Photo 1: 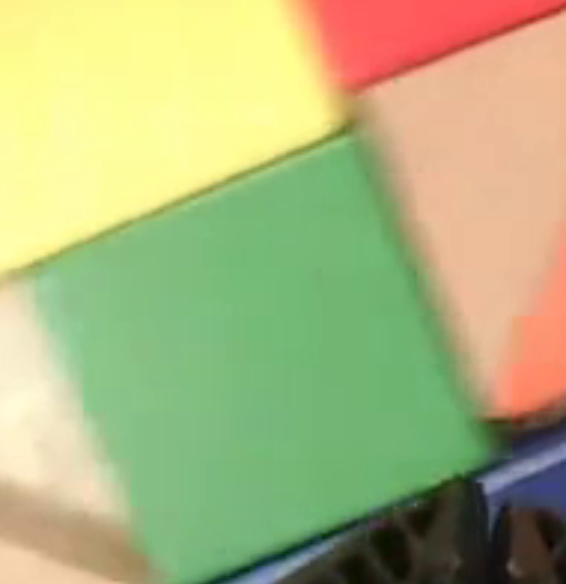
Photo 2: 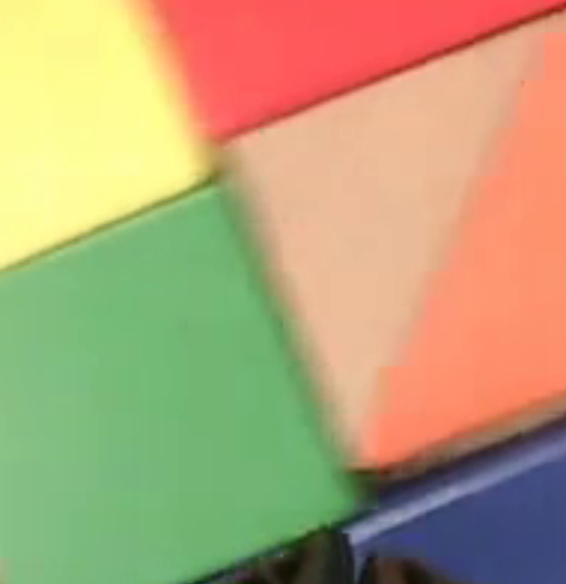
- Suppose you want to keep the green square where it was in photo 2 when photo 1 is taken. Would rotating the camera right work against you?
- No.
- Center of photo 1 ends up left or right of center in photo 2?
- Left.
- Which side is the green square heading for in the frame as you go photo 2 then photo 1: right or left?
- Right.
